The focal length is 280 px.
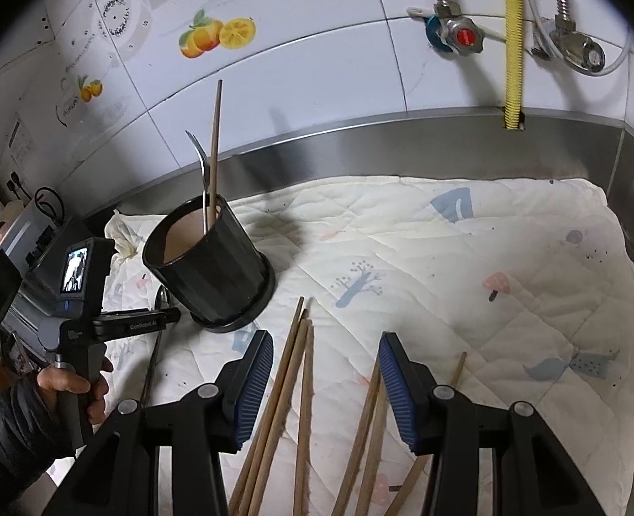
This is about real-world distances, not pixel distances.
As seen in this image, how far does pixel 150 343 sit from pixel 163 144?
0.944ft

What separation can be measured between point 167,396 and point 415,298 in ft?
0.93

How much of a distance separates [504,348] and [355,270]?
0.17m

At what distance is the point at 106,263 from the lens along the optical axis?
224mm

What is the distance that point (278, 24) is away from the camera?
0.714ft

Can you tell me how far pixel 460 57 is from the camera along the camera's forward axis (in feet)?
0.68

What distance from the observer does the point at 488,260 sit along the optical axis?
9.42 inches

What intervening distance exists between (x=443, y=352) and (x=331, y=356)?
9.7 cm

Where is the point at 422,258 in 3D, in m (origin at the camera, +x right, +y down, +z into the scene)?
(0.107, 0.000, 0.270)

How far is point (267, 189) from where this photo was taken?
0.36m

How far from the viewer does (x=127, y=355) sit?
0.31 m

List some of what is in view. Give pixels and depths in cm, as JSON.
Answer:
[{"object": "loose chopsticks", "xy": [283, 389], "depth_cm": 22.3}]

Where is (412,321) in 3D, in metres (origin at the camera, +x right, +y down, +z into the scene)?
(0.083, 0.056, 0.232)

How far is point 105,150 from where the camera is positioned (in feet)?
1.21

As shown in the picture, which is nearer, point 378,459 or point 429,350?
point 378,459

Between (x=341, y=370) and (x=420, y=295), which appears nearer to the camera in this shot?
(x=341, y=370)

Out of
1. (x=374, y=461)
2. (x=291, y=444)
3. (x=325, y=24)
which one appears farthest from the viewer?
(x=325, y=24)

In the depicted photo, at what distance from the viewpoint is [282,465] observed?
7.00 inches
